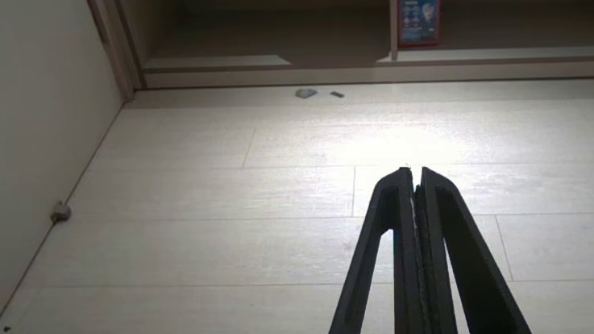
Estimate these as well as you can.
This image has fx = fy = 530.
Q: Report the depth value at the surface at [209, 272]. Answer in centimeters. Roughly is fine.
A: 106 cm from the camera.
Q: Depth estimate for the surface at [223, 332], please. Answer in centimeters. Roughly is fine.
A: Roughly 94 cm from the viewpoint.
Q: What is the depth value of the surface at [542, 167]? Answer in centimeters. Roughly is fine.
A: Maybe 120 cm.
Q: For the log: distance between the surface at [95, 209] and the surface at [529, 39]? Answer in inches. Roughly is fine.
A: approx 53 in
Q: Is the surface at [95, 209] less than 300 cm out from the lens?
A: yes
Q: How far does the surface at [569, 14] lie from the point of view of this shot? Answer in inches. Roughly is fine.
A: Somewhere near 69 in.
